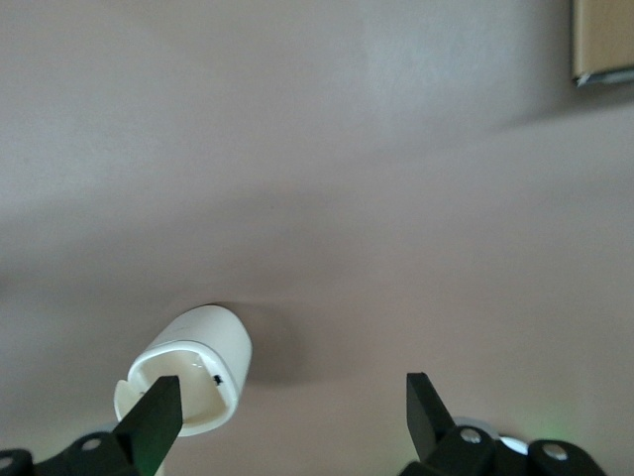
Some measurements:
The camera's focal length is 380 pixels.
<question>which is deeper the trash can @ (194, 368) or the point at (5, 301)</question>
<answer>I'd go with the point at (5, 301).</answer>
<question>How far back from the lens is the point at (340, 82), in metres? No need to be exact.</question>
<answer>Close to 0.50 m.</answer>
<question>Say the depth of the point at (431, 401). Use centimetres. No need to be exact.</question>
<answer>11 cm from the camera.</answer>
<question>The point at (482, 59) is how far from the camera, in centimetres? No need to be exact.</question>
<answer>About 48 cm from the camera.</answer>
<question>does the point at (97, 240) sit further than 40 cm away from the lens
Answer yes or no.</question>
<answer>Yes.</answer>
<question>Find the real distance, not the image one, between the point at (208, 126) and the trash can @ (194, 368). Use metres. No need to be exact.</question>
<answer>Somewhere around 0.32 m.</answer>
